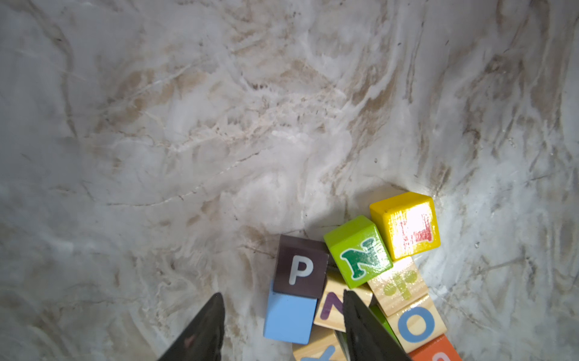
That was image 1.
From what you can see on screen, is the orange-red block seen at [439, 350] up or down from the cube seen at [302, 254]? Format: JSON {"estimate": "down"}
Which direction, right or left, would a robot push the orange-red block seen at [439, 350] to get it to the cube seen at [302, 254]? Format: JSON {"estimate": "left"}
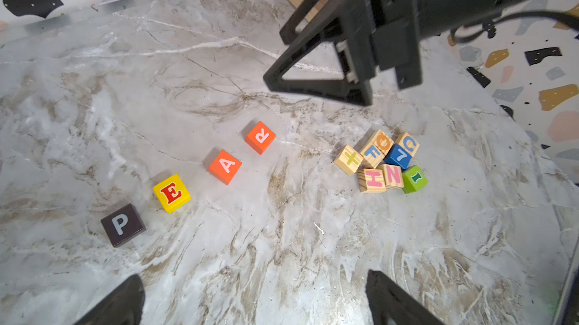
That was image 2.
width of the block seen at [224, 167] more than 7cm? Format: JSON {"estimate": false}
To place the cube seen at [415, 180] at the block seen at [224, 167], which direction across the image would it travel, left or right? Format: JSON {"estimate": "left"}
